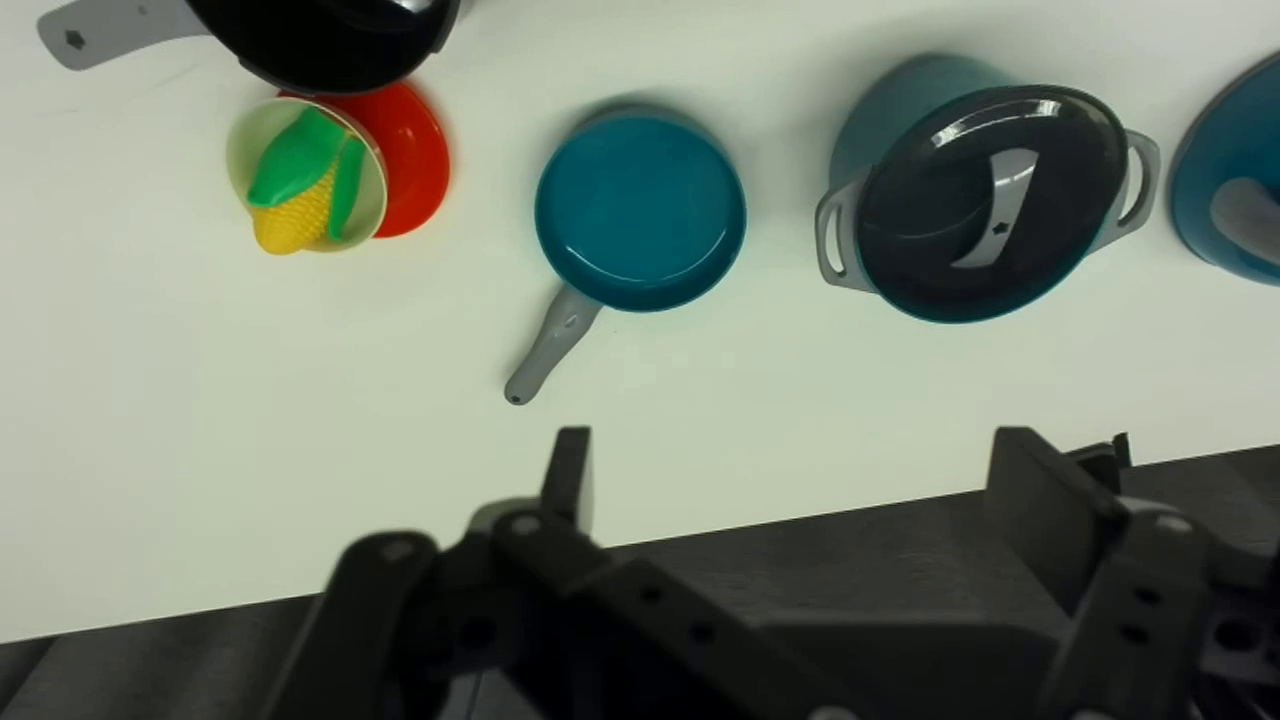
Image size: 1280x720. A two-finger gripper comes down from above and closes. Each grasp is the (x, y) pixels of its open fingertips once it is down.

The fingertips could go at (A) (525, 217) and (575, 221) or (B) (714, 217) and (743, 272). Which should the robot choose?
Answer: A

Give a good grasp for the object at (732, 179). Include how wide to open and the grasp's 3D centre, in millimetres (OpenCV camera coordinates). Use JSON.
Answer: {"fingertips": [[624, 318], [652, 255]], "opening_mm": 47, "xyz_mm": [-4, -46, 445]}

